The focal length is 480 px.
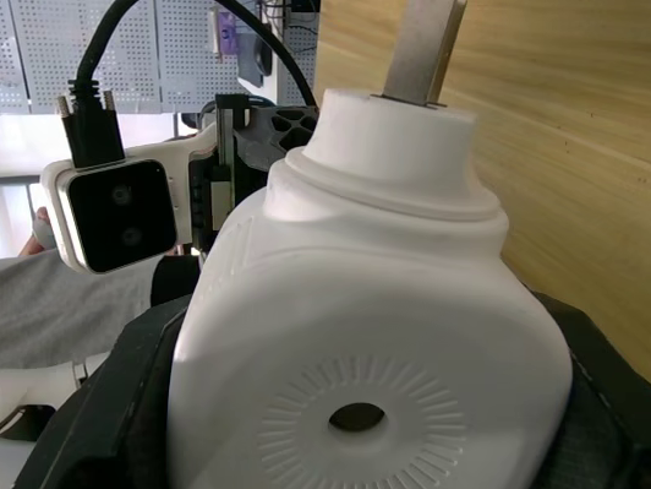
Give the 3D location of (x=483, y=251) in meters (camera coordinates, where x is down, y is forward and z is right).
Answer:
(0.001, 0.068, 0.022)

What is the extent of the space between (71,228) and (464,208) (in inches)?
6.42

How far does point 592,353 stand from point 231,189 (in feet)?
0.50

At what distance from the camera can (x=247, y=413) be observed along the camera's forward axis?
6.6 cm

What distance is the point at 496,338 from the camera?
63mm

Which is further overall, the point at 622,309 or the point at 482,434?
the point at 622,309

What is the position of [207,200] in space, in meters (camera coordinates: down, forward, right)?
(-0.018, 0.202, -0.050)

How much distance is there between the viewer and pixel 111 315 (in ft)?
2.36

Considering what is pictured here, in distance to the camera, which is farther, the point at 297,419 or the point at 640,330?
the point at 640,330

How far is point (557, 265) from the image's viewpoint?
0.29m

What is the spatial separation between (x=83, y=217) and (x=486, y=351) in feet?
0.54

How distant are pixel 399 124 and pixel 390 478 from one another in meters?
0.05

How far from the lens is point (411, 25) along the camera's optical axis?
0.07 m

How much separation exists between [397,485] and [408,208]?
0.04 m

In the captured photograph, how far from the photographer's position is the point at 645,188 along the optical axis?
23.8 centimetres

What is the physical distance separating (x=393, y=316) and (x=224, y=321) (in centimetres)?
2.2

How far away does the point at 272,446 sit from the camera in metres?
0.07

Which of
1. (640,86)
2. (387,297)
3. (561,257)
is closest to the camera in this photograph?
(387,297)

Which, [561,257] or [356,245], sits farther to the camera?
[561,257]

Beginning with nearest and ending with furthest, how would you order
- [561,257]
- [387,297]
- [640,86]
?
[387,297], [640,86], [561,257]

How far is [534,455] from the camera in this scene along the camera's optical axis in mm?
71

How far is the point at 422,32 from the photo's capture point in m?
0.07

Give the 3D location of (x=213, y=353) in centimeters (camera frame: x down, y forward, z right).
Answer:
(1.4, 6.2, -1.5)
